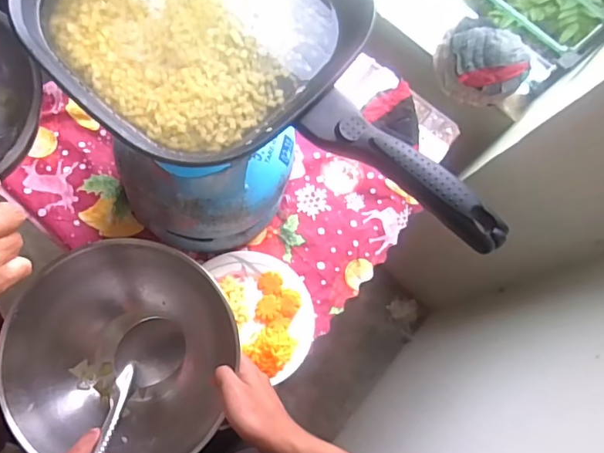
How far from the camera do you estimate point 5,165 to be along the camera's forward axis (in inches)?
15.38

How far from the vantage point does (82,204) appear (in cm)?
75.6

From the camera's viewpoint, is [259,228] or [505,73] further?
[505,73]

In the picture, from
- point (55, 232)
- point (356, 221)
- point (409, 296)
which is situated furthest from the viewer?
point (409, 296)

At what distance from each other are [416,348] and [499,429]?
0.623m

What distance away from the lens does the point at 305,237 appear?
81.5 centimetres

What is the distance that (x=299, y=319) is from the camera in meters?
0.746

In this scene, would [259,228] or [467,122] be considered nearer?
[259,228]

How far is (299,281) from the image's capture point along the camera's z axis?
0.769 meters

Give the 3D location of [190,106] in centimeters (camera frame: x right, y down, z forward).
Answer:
(-10.1, -10.8, 43.8)

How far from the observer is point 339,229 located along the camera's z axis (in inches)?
32.42

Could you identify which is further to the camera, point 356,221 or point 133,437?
point 356,221

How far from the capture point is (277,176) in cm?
66.9

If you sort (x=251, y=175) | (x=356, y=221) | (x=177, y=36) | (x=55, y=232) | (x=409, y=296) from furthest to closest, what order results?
(x=409, y=296) → (x=356, y=221) → (x=55, y=232) → (x=251, y=175) → (x=177, y=36)

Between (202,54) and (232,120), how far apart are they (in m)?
0.072

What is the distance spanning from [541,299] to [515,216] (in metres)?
0.203

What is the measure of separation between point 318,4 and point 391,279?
111.4 cm

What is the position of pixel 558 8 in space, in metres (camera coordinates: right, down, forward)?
(1.192, -1.020, 2.481)

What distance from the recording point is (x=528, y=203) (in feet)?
3.214

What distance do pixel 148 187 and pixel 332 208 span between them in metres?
0.326

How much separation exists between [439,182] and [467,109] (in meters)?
0.684

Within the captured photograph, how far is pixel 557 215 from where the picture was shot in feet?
3.119

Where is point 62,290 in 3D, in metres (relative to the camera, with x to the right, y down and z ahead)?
(-0.251, 0.067, 0.488)
